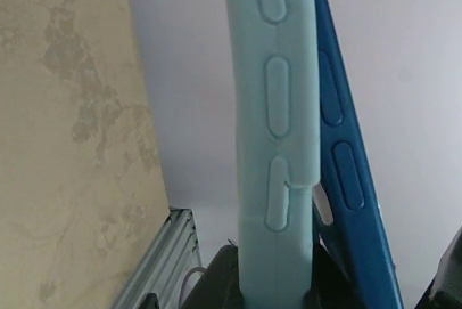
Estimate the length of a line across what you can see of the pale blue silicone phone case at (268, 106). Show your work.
Real size ≈ 1.2 cm
Edge pixels: (236, 109), (318, 103)
Apparent size = sqrt((318 - 236)^2 + (109 - 103)^2) = 82 px
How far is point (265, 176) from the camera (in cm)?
6.6
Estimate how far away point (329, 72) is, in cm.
8.0
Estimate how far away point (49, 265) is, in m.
0.40
